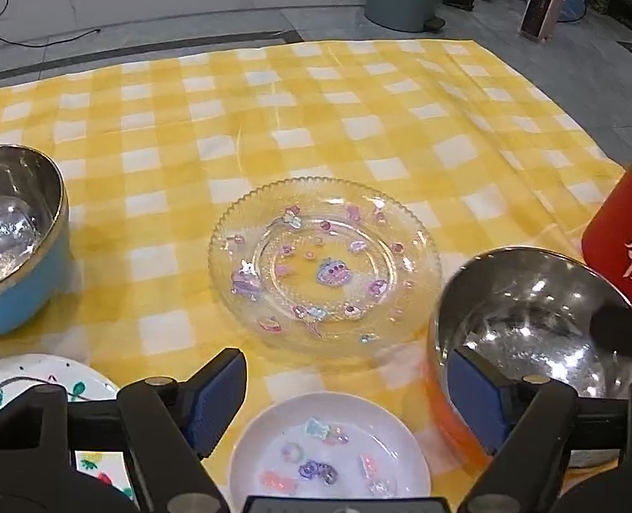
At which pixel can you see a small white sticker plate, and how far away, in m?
[329,452], 0.248 m

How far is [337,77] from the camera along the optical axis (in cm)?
50.4

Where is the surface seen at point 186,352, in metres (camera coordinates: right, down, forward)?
(-0.074, 0.054, 0.282)

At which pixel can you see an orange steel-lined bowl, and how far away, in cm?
(513, 326), 25.7 cm

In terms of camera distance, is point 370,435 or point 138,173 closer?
point 370,435

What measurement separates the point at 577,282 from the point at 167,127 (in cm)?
34.1

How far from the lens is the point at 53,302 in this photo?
29.2 cm

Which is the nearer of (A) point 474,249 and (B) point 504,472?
(B) point 504,472

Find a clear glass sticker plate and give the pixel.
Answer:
(326, 265)

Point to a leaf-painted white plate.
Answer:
[6, 396]

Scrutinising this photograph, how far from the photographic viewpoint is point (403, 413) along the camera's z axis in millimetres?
269

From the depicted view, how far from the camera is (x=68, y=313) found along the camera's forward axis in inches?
11.33

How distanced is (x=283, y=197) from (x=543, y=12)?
1.761 meters

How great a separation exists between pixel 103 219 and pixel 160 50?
119.5 centimetres

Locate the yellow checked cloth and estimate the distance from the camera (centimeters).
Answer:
(343, 106), 46.4 centimeters

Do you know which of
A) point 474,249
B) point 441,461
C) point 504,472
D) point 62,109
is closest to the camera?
point 504,472

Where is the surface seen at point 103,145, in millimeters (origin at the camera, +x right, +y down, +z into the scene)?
(-178, -91, 396)

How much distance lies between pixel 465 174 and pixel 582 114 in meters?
1.247

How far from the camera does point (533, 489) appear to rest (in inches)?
2.47

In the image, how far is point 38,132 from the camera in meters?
0.400

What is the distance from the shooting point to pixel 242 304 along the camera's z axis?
296mm

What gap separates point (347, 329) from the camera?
0.298 meters
